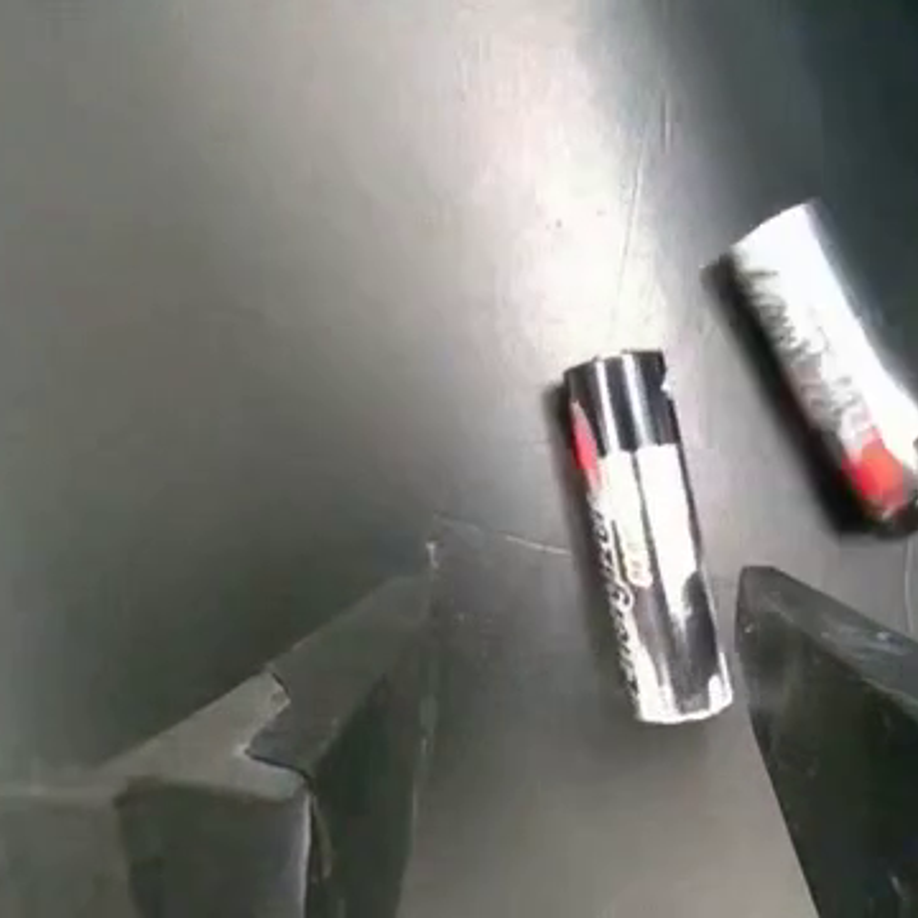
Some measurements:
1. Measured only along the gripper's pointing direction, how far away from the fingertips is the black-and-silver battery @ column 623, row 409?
12 mm along the approach axis.
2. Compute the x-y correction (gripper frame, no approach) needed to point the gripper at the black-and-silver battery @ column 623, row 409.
It's 6 mm right and 23 mm up.
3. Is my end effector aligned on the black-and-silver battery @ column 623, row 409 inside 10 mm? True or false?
false
